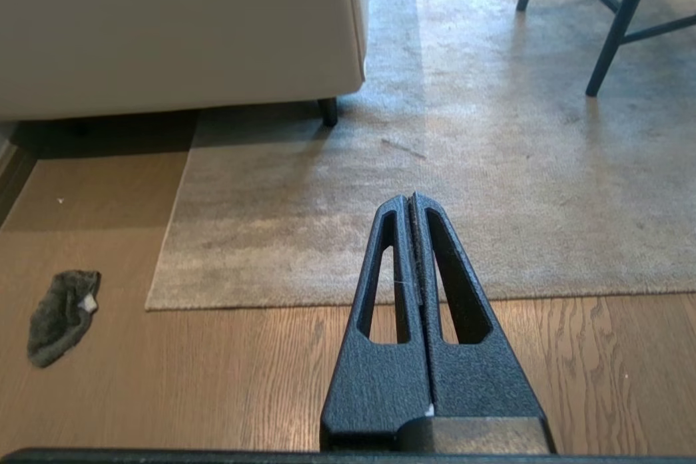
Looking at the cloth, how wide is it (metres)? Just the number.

0.108

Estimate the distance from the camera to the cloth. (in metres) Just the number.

0.805

